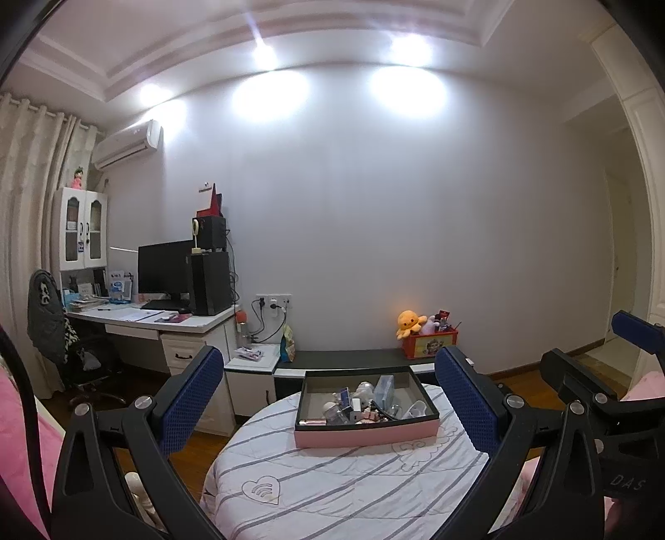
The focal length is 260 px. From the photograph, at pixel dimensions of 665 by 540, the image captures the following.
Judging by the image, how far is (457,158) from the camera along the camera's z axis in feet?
4.900

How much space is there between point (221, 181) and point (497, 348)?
2.351 m

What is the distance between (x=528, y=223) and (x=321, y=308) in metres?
1.700

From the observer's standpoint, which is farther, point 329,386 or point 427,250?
point 427,250

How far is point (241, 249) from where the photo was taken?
5.252 feet

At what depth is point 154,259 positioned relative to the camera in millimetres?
1485

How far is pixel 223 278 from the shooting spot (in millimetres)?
1457

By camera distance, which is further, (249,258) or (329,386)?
(249,258)

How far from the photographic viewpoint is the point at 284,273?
1598 millimetres

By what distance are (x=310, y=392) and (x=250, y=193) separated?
1.364 metres

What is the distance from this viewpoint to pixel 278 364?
1.420 m

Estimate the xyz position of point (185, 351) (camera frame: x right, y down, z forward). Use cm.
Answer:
(-71.9, 39.4, 111.8)

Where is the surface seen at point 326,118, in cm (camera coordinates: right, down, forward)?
(-0.3, -106.4, 152.1)

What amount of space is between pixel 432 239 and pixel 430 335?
60.7cm

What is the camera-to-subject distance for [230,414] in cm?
125.5

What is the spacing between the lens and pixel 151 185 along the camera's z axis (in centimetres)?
161.3

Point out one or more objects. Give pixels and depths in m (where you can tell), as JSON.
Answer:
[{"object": "white desk", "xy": [166, 322], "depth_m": 1.163}, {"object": "round table", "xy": [333, 490], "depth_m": 0.283}, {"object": "clear plastic case", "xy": [385, 389]}, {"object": "shallow pink box", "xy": [366, 438], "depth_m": 0.390}]
